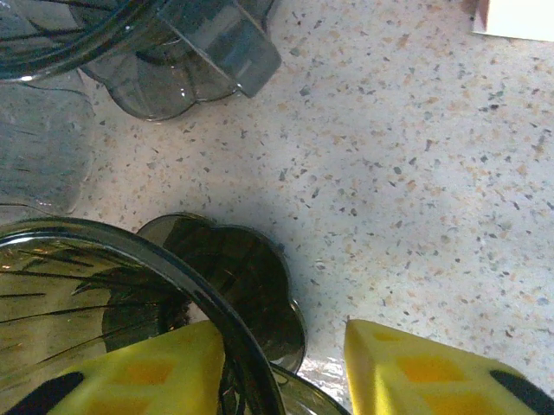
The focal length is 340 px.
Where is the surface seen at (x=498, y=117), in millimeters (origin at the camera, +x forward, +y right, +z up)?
(131, 86, 37)

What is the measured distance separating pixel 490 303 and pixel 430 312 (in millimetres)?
23

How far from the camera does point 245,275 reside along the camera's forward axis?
0.143 metres

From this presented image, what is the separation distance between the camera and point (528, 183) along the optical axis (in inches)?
5.15

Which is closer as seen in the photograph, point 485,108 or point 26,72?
point 26,72

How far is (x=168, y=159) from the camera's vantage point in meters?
0.157

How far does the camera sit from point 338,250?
0.146 m

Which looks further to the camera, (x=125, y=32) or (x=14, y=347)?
(x=14, y=347)

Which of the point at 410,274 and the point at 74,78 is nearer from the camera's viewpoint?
the point at 410,274

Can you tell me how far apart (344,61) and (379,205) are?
0.201 ft

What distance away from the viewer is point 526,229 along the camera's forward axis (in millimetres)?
132

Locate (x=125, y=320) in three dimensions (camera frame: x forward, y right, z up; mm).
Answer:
(137, -63, -45)

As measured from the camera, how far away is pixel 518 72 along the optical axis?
12.8cm

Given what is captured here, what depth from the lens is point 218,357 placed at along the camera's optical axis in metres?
0.083

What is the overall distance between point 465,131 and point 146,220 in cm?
14.4

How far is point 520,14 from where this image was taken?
0.121 metres

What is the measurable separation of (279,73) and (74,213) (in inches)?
4.75

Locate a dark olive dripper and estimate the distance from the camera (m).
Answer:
[130, 251], 0.070 m
